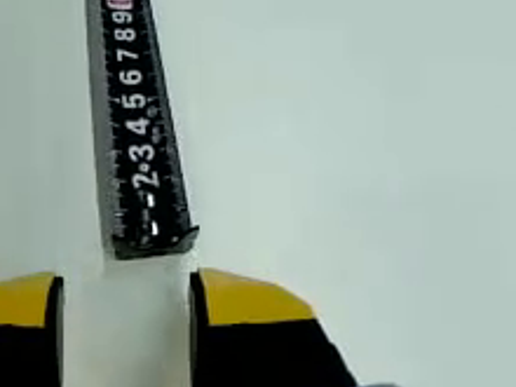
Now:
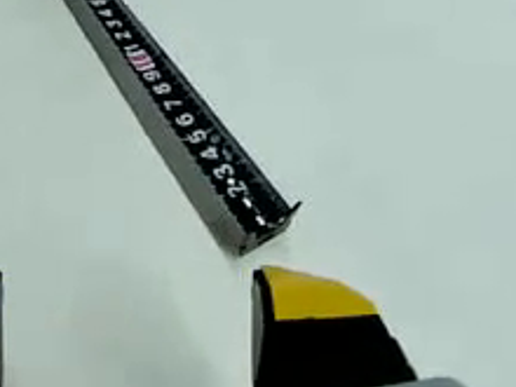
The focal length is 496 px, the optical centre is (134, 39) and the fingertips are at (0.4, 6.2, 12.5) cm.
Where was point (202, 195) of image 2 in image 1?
[105, 175]
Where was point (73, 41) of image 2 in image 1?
out of view
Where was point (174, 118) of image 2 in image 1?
[119, 72]
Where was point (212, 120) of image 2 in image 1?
[159, 89]
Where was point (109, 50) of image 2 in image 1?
out of view
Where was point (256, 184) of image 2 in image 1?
[169, 183]
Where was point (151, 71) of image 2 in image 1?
[124, 12]
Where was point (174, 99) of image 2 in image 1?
[131, 51]
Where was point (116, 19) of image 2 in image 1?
out of view
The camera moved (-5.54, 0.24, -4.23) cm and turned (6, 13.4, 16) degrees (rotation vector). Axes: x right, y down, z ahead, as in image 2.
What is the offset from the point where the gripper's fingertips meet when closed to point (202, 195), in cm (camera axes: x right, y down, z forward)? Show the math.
Same point in image 1: (105, 175)
Lens distortion: small
With the camera's turn undone = (105, 175) rotated by (-6, -13.4, -16) degrees = (33, 258)
Parallax in x = 33 − 202 = -169 px
Pixels from centre = 33 − 134 = -101 px
Depth = (focal length × move right − pixels from centre × move ahead) / parallax = (496 × (-5.54) − (-101) × (-4.23)) / (-169) = (-2747.84 − 427.23) / (-169) = -3175.07 / (-169) = 18.8 cm
Right of the camera ≈ 2.7 cm
Down from the camera ≈ 6.2 cm
From the fingertips = (right, down, depth) − fingertips = (2.7, 6.2, 18.8) − (0.4, 6.2, 12.5) = (2.3, 0.0, 6.3) cm
Between the fingers? no
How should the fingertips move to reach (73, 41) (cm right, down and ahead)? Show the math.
Same point in image 1: out of view, so can't triangulate
Depth by eye ≈ 25.7 cm
Right of the camera = (x − centre x) × depth / focal length = (73 − 134) × 25.7 / 496 = -3.2 cm
Down from the camera = (y − centre y) × depth / focal length = (41 − 39) × 25.7 / 496 = 0.1 cm
From the fingertips = (right, down, depth) − fingertips = (-3.2, 0.1, 25.7) − (0.4, 6.2, 12.5) = (-3.6, -6.1, 13.2) cm
Between the fingers? no
